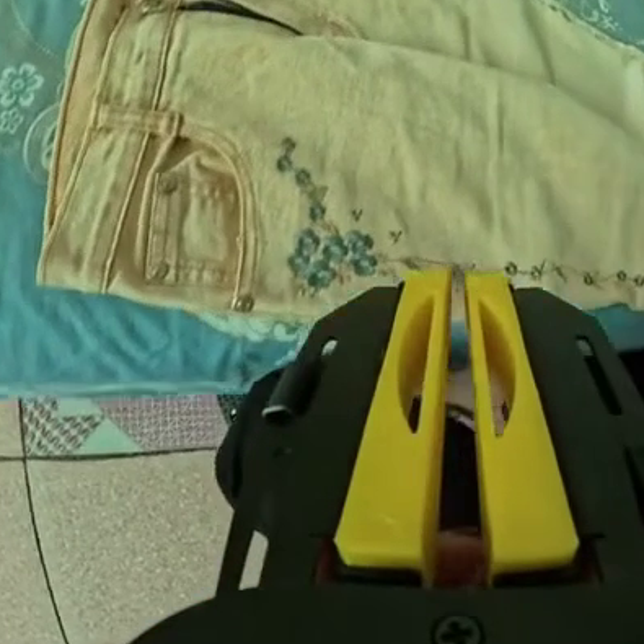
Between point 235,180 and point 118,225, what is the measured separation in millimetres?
92

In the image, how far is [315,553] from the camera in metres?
0.066

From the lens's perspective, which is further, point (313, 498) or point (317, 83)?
point (317, 83)

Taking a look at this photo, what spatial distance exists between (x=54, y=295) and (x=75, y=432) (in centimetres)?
66.2

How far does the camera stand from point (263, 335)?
1.100 feet

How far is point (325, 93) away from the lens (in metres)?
0.367

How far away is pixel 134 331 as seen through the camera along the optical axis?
0.315m

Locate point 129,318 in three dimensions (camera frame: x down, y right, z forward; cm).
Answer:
(-0.1, -13.4, 31.2)

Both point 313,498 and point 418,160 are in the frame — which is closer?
point 313,498

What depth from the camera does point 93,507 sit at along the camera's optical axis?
818mm

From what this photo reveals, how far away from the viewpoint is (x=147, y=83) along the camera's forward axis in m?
0.331

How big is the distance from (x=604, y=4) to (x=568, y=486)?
0.845 meters

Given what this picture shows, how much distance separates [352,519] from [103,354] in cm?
29.1

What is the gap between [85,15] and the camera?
1.070 feet

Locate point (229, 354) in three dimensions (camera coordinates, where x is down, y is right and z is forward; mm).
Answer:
(24, -70, 346)

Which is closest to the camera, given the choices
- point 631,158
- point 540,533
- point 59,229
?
point 540,533

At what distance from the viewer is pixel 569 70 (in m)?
0.477

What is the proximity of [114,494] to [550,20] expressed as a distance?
107.3 cm

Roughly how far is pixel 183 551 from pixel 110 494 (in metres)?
0.176

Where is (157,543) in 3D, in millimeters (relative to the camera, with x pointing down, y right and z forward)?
(423, -342, 839)

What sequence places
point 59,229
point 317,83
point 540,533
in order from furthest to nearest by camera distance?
point 317,83, point 59,229, point 540,533

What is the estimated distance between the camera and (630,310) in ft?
1.490

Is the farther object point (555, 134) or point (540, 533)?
point (555, 134)
